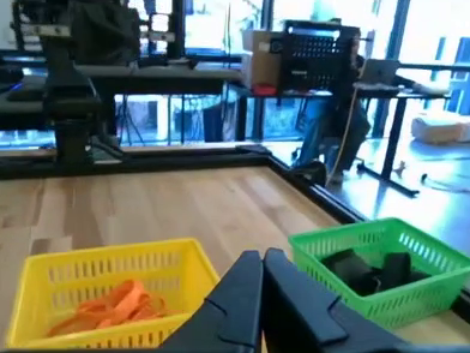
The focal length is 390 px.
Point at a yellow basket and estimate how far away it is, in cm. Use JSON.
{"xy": [70, 277], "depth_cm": 34.5}
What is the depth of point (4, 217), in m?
0.52
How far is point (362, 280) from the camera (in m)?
0.38
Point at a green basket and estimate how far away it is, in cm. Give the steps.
Position in the image: (403, 305)
Opposite edges: (317, 231), (451, 306)
Apparent size = √((451 − 317)² + (306 − 231)²) = 154 px
Physical size ≈ 14.9 cm
Depth = focal length × physical size / apparent size = 390 × 14.9 / 154 = 37.7 cm
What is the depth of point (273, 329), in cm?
8.4
